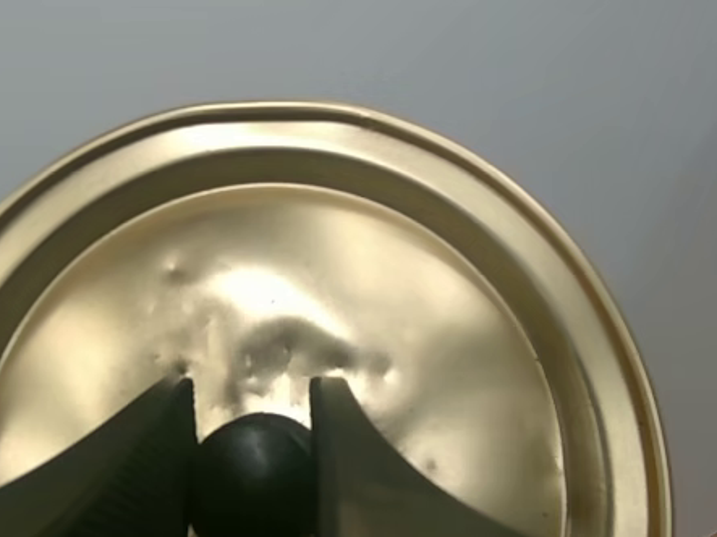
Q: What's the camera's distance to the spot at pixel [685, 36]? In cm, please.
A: 39.1 centimeters
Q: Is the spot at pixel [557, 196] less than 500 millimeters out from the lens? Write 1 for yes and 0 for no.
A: 1
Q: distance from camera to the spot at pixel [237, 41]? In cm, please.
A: 32.8 centimeters
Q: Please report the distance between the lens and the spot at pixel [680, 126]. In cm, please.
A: 40.6 centimeters
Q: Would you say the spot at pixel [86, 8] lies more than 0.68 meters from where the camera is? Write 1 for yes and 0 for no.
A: 0
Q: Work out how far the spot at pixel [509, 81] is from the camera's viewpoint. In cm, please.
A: 36.5 centimeters
